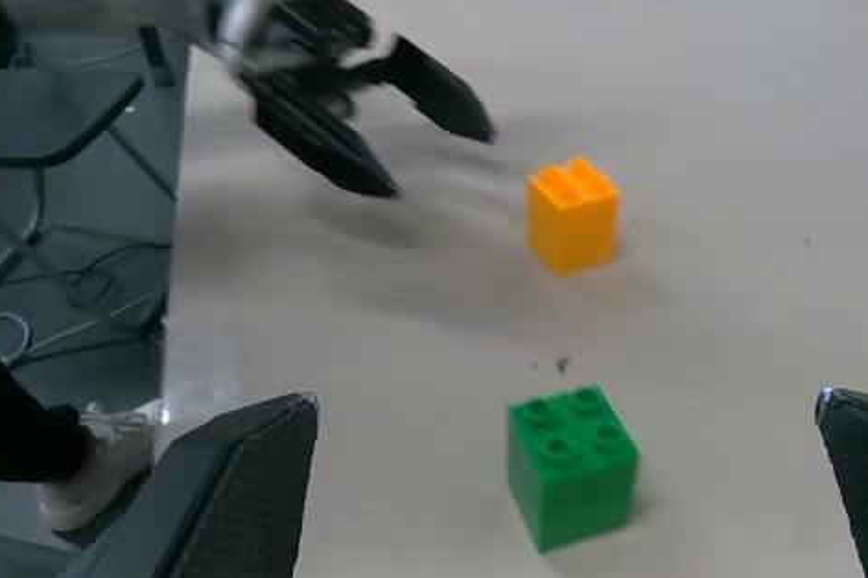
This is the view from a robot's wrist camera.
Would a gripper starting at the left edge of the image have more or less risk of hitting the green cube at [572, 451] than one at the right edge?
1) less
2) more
1
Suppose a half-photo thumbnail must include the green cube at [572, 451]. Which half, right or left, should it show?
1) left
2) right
2
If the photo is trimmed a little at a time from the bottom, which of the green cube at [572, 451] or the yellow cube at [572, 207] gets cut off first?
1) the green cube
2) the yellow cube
1
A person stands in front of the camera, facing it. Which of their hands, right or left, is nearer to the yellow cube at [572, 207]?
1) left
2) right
1
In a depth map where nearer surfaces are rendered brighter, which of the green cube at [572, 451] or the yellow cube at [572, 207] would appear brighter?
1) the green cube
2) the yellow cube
1
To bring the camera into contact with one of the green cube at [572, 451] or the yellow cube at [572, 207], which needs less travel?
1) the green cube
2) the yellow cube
1
